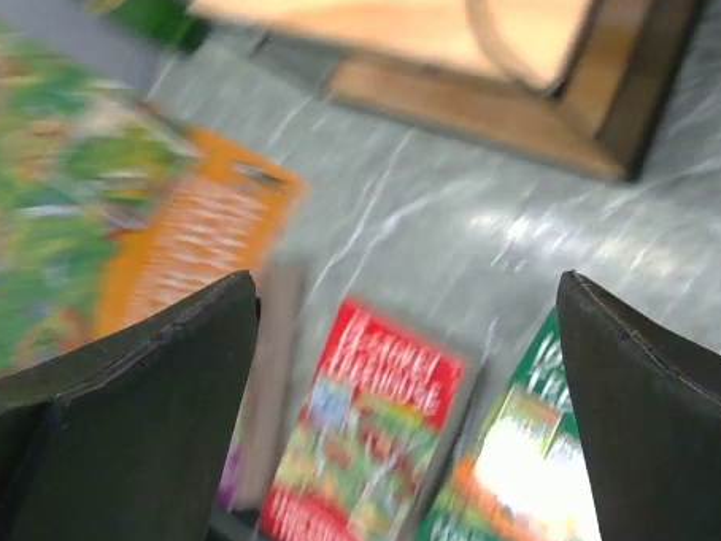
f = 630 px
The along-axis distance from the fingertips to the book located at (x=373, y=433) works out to 8.9 centimetres.
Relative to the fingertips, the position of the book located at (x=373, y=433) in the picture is lower.
